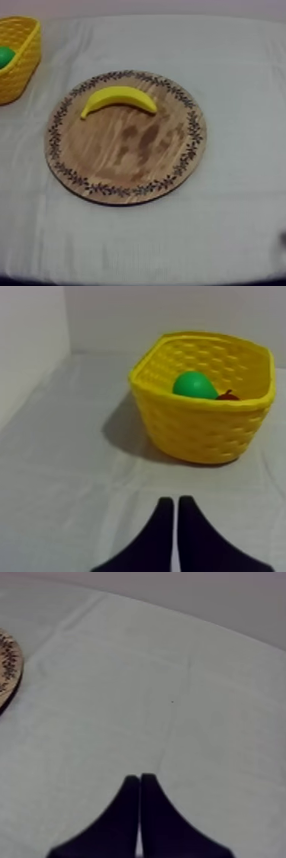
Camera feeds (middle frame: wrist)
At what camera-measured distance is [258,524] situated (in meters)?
0.305

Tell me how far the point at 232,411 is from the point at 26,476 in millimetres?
286

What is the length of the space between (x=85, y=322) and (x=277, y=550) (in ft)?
2.026

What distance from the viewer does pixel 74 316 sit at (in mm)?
661

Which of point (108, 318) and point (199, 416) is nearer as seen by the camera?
point (199, 416)

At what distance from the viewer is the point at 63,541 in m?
0.302

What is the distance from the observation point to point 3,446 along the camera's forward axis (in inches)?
17.36

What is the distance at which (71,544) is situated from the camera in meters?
0.299

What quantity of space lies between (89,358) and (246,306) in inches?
15.02

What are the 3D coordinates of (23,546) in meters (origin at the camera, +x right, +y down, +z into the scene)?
(-0.138, 0.132, 0.297)

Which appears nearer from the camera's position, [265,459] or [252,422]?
[252,422]

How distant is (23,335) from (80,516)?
37.2 centimetres

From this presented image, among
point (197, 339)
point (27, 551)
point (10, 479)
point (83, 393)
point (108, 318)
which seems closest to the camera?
point (27, 551)

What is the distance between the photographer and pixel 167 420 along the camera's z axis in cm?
34.5

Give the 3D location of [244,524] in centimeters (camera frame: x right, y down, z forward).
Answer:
(11.4, 10.9, 30.7)

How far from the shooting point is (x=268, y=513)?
31.5 centimetres

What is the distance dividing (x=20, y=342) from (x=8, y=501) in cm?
30.7

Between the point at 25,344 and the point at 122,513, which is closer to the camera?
the point at 122,513

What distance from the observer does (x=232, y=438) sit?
345 mm

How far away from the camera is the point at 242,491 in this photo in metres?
0.347

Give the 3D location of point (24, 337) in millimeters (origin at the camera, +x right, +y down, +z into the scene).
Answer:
(-231, -176, 518)

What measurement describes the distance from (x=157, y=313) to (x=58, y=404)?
29.6cm

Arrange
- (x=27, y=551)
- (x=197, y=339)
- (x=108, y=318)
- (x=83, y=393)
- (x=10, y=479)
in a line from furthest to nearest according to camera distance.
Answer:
(x=108, y=318) > (x=83, y=393) > (x=197, y=339) > (x=10, y=479) > (x=27, y=551)
